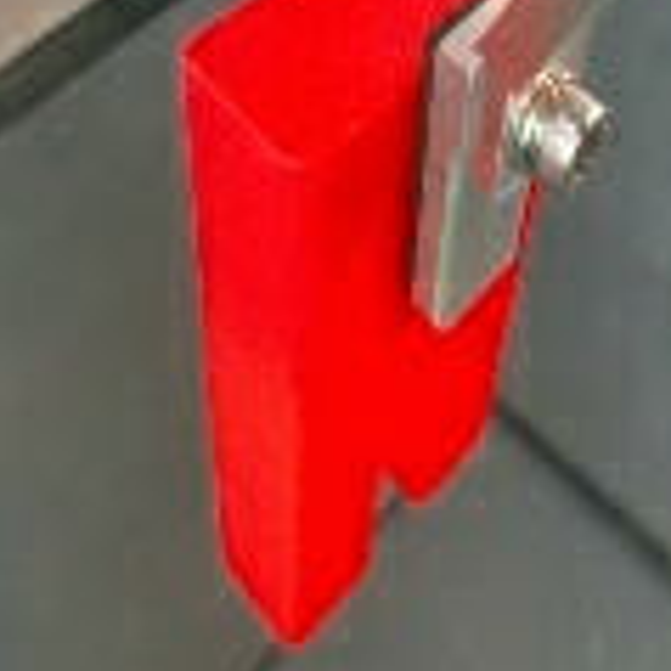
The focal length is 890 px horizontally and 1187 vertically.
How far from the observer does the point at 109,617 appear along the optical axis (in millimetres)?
366

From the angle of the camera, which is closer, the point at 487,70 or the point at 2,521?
the point at 487,70

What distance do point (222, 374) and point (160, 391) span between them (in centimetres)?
23.3

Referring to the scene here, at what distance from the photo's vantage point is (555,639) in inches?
16.39

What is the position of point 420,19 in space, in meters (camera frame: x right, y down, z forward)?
(0.012, -0.034, 0.127)

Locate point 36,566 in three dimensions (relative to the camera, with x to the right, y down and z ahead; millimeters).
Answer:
(-120, 70, 351)

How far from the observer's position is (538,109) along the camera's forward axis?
0.378 feet

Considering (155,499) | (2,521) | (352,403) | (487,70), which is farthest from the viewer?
(155,499)

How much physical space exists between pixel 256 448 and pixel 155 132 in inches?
9.80

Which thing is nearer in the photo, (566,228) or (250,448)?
(250,448)

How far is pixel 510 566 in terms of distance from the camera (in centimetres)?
43.6

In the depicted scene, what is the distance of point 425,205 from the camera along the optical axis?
0.420 ft

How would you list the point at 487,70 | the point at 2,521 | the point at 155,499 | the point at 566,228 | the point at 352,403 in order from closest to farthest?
1. the point at 487,70
2. the point at 352,403
3. the point at 2,521
4. the point at 155,499
5. the point at 566,228

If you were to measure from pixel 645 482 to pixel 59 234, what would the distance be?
28.9 cm

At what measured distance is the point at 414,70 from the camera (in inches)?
4.80

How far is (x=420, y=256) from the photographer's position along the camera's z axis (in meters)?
0.135

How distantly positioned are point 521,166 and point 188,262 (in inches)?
11.19

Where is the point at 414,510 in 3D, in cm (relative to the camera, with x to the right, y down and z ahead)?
(4.1, 6.7, 45.2)

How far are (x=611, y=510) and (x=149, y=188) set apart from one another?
10.08 inches

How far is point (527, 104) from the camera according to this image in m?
0.115

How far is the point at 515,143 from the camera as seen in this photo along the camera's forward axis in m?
0.117

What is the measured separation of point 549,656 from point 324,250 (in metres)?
0.330

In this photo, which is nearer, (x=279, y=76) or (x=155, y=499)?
(x=279, y=76)
